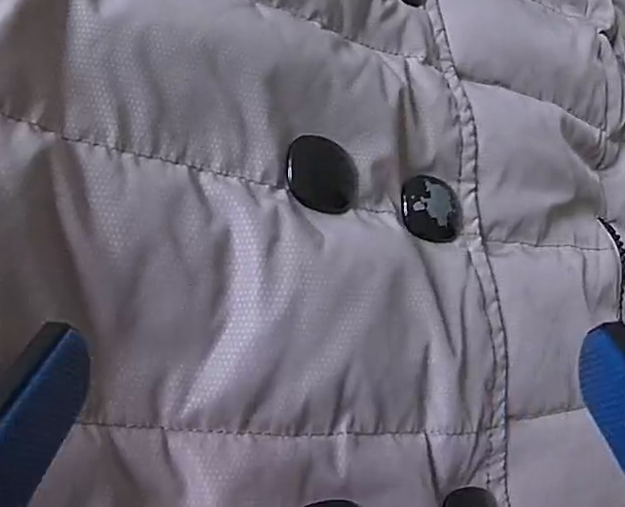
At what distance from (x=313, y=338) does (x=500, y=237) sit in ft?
0.334

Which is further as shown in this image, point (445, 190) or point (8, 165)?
point (445, 190)

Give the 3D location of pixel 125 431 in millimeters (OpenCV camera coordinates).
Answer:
(-48, 47, 144)

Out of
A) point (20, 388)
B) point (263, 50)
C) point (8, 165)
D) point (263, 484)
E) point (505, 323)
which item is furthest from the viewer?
point (505, 323)

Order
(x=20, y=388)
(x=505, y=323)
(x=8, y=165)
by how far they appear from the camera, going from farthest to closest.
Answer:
(x=505, y=323) > (x=8, y=165) > (x=20, y=388)

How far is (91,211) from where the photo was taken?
14.8 centimetres

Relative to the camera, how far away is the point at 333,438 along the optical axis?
16.8 centimetres

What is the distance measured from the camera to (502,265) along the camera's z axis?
0.740 ft

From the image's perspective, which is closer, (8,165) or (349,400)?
(8,165)

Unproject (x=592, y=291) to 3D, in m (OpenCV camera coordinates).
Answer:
(0.127, 0.021, 0.253)

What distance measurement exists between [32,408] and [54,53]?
0.105m

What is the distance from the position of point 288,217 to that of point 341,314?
0.108 ft

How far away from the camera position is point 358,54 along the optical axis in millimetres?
209

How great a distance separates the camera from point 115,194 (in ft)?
0.503

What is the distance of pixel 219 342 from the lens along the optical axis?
0.159 m

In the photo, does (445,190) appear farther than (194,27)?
Yes

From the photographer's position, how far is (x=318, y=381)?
168mm

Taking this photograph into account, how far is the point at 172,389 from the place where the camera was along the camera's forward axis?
6.01 inches

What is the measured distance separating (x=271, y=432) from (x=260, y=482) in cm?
1.5

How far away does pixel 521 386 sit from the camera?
8.34 inches

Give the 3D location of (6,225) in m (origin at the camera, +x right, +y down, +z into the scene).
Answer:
(-0.074, -0.004, 0.131)

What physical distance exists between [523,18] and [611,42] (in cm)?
10.5

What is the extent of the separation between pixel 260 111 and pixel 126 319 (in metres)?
0.077
